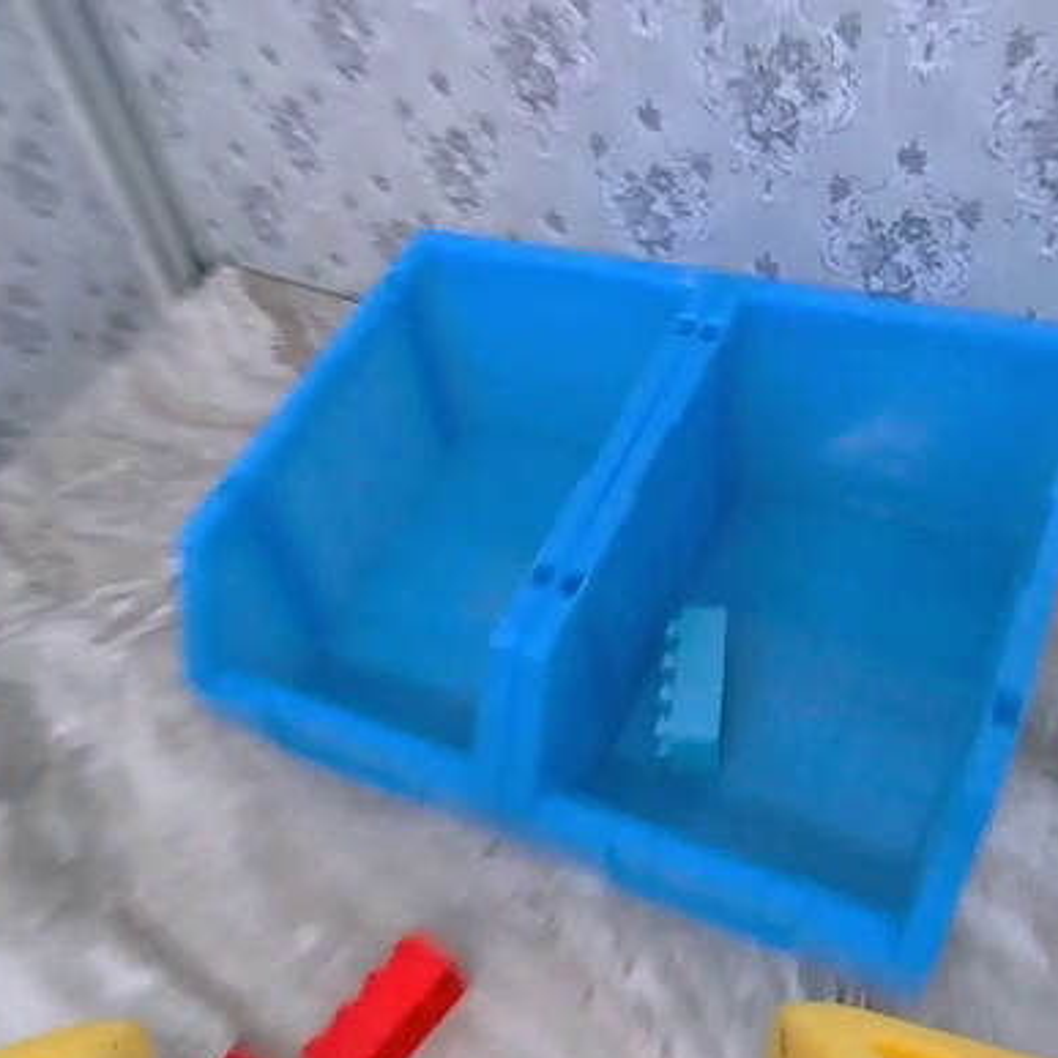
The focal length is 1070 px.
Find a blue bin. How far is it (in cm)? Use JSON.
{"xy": [545, 449], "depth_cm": 55.9}
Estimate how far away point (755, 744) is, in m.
0.443
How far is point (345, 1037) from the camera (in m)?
0.379
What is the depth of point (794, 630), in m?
0.469
